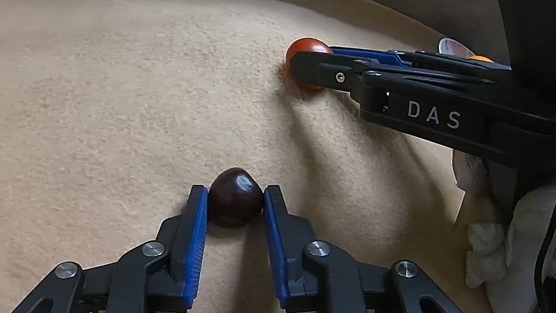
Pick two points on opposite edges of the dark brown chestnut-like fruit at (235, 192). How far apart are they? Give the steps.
Physical size ≈ 2.6 cm
Edge pixels: (235, 167), (235, 227)
Size in pixels = 227 - 167 = 60 px
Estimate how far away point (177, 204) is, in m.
0.117
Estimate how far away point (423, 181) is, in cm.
16.1
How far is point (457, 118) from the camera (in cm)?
7.2
